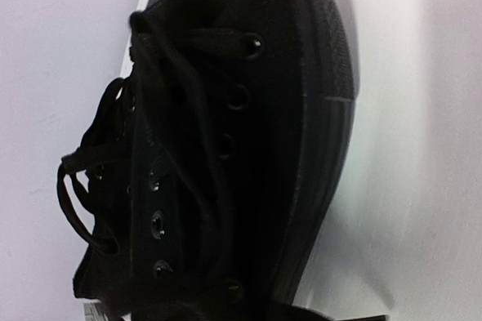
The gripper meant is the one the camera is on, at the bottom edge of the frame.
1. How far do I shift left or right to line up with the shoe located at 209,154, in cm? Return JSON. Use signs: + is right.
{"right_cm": -1.7}
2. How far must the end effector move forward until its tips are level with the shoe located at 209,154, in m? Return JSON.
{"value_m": 0.019}
